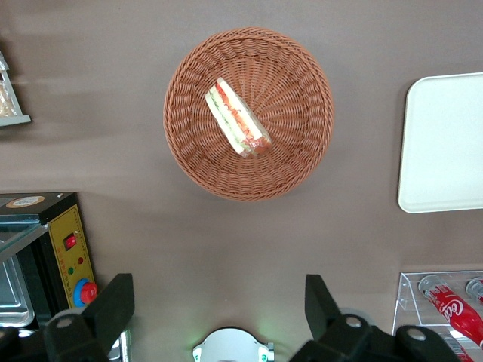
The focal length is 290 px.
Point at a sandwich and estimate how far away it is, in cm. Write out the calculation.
Location: (236, 119)
Edge pixels: (221, 129), (248, 108)
Size in pixels = sqrt((248 - 221)**2 + (129 - 108)**2) = 34 px
Physical size ~ 5.5 cm
Distance = focal length * physical size / size in pixels = 290 * 5.5 / 34 = 46.9 cm
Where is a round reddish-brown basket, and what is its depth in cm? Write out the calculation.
Location: (287, 83)
Edge pixels: (187, 175), (309, 53)
Size in pixels = sqrt((309 - 187)**2 + (175 - 53)**2) = 173 px
Physical size ~ 29.1 cm
Distance = focal length * physical size / size in pixels = 290 * 29.1 / 173 = 48.8 cm
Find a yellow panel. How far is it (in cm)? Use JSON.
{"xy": [64, 249], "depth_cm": 55.8}
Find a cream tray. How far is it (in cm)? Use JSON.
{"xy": [445, 143], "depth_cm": 56.0}
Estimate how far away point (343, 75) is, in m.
0.527
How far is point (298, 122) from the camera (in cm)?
54.0
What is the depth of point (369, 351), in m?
0.097
